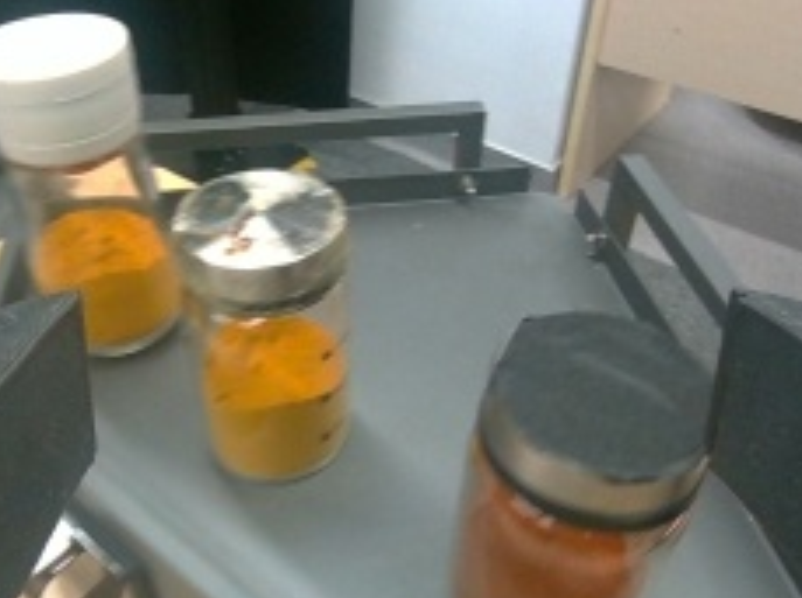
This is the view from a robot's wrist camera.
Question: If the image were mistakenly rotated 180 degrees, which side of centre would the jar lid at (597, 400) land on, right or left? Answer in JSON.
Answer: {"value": "left"}

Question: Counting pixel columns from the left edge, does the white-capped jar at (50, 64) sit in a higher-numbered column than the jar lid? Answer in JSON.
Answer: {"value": "no"}

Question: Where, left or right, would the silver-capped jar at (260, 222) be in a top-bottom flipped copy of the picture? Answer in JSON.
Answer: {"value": "left"}

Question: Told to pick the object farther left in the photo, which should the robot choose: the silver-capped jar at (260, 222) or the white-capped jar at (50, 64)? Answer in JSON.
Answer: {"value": "the white-capped jar"}

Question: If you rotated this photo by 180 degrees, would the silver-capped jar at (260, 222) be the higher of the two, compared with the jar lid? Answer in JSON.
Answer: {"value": "no"}

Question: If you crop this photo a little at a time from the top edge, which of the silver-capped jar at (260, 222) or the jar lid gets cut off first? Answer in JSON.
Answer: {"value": "the silver-capped jar"}

